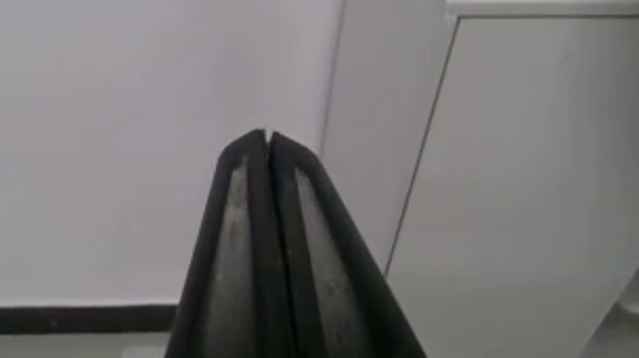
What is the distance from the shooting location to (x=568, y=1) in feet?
1.54

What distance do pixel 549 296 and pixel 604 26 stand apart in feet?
1.04

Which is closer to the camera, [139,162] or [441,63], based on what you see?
[441,63]

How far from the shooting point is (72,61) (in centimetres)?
75.8

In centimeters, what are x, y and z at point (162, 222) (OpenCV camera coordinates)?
(-22.6, 6.3, 96.0)

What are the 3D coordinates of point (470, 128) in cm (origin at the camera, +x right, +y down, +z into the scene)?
(10.8, -3.7, 52.7)

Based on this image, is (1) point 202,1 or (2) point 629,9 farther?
(1) point 202,1

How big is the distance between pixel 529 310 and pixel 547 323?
0.04 metres

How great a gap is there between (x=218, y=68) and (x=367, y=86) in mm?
206

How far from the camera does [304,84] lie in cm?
83.2

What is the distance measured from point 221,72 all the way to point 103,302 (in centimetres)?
47.7

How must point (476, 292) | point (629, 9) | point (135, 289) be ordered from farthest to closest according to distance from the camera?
point (135, 289) > point (476, 292) > point (629, 9)

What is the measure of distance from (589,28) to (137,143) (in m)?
0.55

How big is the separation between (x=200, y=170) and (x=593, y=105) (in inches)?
19.84

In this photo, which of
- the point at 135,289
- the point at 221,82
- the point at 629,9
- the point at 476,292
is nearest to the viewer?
the point at 629,9

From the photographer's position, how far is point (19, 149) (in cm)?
82.9

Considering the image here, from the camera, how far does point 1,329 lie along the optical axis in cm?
105.7

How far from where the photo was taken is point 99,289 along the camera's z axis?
1043 mm

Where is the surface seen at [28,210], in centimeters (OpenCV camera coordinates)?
(-40.4, 4.4, 90.3)

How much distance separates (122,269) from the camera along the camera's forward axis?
1.02 meters

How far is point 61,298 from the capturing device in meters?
1.04

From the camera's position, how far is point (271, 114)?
850 millimetres

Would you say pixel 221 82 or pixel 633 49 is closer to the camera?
pixel 633 49
